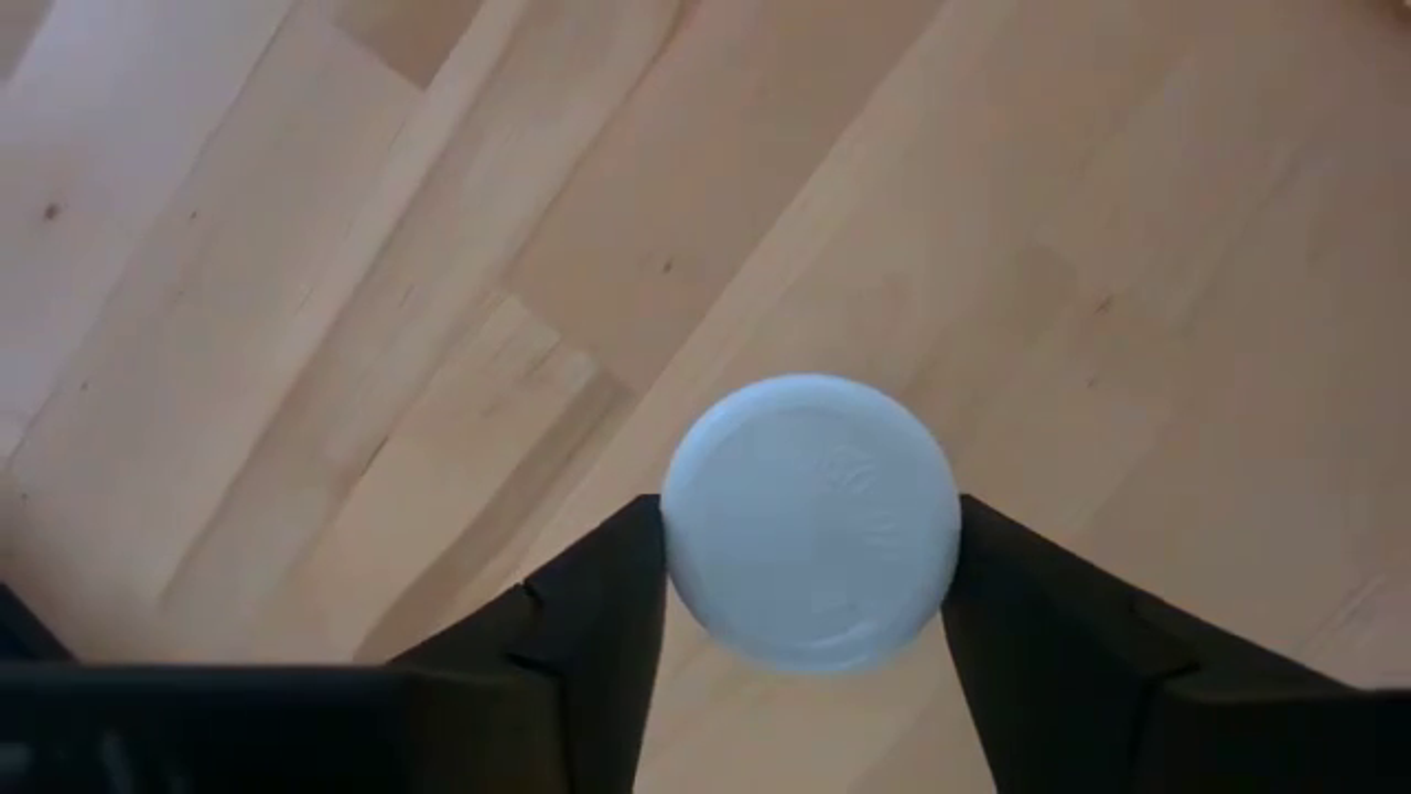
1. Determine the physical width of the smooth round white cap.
~1.5 in
